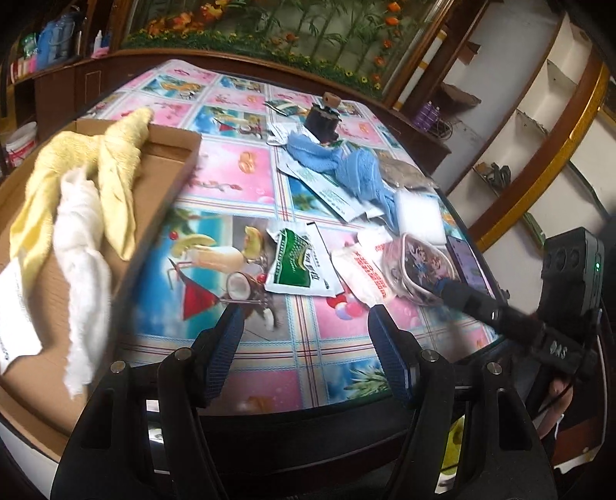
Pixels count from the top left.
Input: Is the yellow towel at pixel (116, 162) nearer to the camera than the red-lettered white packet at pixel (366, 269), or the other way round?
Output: yellow towel
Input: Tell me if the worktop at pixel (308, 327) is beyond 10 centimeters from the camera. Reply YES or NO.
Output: YES
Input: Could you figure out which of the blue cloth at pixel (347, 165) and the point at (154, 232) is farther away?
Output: blue cloth at pixel (347, 165)
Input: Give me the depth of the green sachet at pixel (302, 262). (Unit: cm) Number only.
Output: 21.1
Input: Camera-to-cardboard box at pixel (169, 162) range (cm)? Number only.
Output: 22.4
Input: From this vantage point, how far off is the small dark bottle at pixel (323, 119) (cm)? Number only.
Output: 37.2
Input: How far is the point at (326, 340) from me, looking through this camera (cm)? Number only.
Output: 18.0
